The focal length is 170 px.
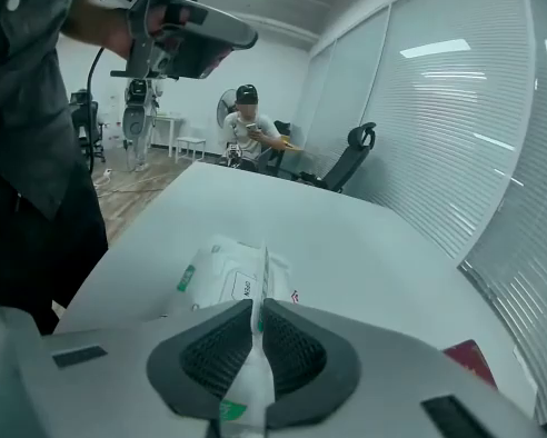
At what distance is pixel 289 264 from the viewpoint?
0.906 ft

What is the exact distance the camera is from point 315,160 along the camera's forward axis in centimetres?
194.5

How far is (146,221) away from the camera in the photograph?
244 millimetres

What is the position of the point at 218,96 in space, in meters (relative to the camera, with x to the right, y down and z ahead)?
(-0.985, -2.287, 2.618)

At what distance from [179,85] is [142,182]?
2.179 meters

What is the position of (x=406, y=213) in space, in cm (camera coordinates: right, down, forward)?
(68.5, -2.5, 75.7)

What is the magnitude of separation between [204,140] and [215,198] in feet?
8.946

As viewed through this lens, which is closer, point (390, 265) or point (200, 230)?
point (200, 230)

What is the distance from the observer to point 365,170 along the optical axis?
110.6 centimetres

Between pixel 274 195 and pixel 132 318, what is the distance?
439 millimetres

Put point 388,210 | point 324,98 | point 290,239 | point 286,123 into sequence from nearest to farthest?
point 290,239 → point 388,210 → point 324,98 → point 286,123

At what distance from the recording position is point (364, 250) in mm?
380

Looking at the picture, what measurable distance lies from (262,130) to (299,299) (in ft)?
4.853

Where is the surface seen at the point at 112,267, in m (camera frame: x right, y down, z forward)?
(-0.203, 0.063, 0.157)

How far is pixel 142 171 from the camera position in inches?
77.52

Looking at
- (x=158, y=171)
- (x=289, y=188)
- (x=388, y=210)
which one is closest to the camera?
(x=289, y=188)

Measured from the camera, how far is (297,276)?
0.258m

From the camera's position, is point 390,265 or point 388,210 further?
point 388,210

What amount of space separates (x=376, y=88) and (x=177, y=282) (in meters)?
1.605

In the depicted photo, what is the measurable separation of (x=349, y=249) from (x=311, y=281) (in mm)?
160

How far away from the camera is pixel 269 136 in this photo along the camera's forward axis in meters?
1.352

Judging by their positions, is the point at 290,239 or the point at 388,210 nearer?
the point at 290,239

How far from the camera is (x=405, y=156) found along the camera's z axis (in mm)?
785
